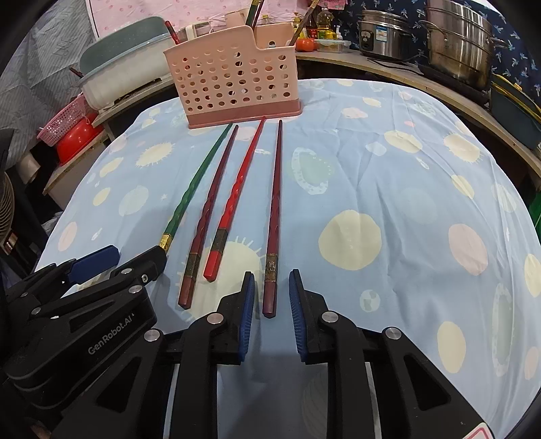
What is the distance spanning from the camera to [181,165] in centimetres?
22.9

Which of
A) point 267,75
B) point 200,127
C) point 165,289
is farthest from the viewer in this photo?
point 200,127

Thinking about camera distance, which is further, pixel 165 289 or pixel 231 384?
pixel 165 289

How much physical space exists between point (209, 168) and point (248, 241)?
0.110 metres

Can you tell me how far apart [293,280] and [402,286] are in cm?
7.2

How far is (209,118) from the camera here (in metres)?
0.286

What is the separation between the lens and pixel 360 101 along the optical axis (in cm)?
29.1

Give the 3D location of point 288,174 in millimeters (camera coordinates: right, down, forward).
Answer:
(15, -49, 189)

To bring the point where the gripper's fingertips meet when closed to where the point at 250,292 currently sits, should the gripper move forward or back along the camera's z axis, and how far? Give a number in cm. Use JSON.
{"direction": "back", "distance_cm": 2.9}

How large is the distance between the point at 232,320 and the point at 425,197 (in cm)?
18.2

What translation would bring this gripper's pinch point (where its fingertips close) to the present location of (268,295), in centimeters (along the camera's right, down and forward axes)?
(-0.3, 0.4, -0.8)

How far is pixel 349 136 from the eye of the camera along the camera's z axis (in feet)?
0.721

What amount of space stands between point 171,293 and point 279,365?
0.087 metres

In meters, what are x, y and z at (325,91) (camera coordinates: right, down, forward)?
(0.099, -0.253, 0.323)

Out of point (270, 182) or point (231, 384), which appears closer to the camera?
point (231, 384)

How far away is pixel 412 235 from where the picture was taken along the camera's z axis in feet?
0.433

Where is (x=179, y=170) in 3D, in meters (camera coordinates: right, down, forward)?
(-0.108, -0.066, 0.223)

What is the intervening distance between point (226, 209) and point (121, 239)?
116 mm

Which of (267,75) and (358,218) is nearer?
(358,218)

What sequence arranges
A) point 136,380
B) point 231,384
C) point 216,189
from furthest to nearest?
point 216,189
point 231,384
point 136,380

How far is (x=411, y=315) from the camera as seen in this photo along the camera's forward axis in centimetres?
9.9

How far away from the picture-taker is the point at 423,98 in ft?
0.912

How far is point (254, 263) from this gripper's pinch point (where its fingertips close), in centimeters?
2.1

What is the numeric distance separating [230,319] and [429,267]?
132 mm

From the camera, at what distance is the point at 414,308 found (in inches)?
3.97

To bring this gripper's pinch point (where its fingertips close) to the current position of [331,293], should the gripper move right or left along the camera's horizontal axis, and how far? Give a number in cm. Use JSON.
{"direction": "right", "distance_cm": 3.5}

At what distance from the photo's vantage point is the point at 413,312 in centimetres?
10.0
